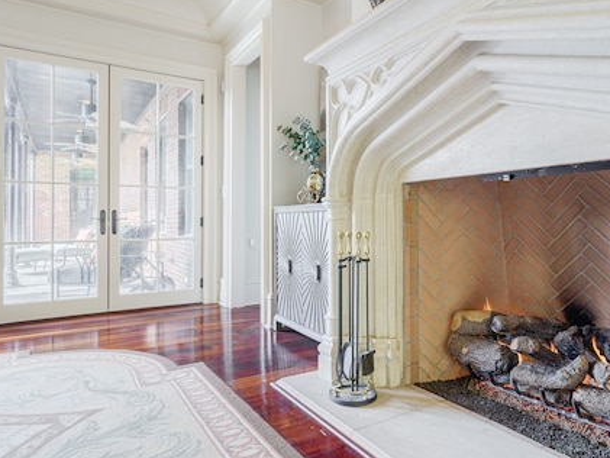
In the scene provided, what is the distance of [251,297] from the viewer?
170 inches

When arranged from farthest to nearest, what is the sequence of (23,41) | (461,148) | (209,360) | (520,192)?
(23,41)
(209,360)
(520,192)
(461,148)

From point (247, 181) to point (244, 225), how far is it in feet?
1.49

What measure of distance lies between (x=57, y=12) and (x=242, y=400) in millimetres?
3697

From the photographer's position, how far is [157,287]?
4.31 meters

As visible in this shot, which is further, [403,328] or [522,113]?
[403,328]

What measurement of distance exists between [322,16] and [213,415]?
10.5 feet

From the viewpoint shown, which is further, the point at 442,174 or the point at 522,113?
the point at 442,174

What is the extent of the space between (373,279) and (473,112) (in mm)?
932

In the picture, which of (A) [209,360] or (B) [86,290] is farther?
(B) [86,290]

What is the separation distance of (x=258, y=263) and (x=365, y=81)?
104 inches

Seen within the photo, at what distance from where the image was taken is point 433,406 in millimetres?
1879

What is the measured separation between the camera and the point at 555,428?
5.36ft

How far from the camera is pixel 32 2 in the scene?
3659 mm

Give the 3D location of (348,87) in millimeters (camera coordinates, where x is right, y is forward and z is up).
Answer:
(233, 2174, 740)

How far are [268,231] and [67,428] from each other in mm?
1994

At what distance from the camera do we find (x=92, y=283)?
4031 mm

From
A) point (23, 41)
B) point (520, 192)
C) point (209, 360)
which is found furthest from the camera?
point (23, 41)

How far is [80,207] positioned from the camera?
13.0 feet

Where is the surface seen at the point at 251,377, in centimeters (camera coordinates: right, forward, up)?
(-29, 239, -81)

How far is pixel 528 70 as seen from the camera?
1329 mm

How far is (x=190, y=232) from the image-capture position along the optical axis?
4.45 metres

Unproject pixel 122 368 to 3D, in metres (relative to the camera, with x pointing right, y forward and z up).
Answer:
(-1.04, 2.55, -0.80)
